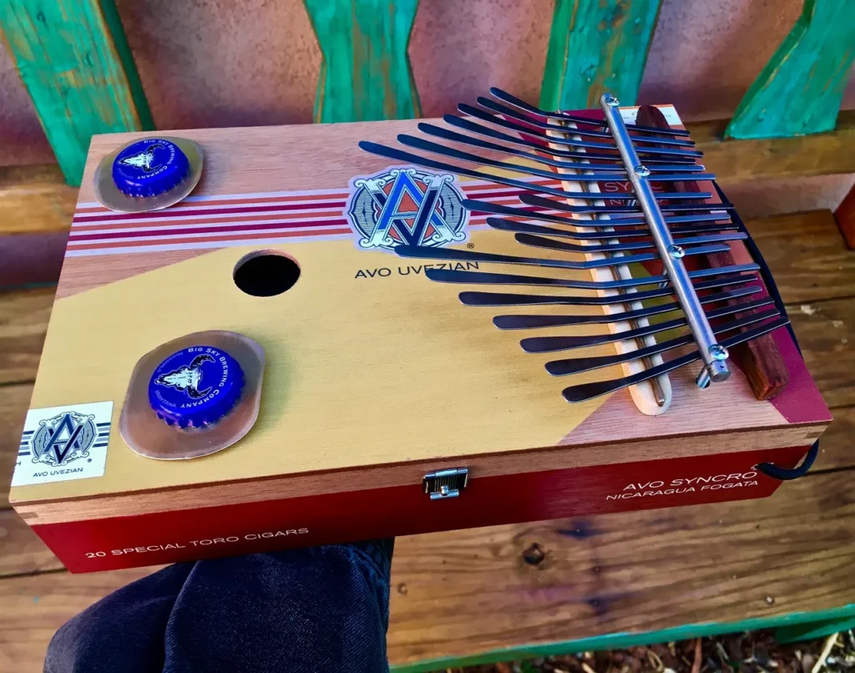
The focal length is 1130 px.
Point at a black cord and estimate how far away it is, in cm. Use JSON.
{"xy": [781, 308], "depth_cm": 39.8}
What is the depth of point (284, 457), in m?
0.348
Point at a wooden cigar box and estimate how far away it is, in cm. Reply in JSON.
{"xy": [352, 370], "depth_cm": 36.7}
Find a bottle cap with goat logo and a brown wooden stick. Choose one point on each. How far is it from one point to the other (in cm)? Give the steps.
Bottle cap with goat logo: pixel (196, 387), depth ≈ 34.8 cm
Brown wooden stick: pixel (749, 351), depth ≈ 36.7 cm
Difference across the image ≈ 17.7 cm
Depth difference = 36.7 − 34.8 = 1.9 cm
Total distance = √(difference across the image² + depth difference²) = √(17.7² + 1.9²) = 17.8 cm
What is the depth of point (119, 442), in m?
0.350
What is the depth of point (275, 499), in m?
0.356
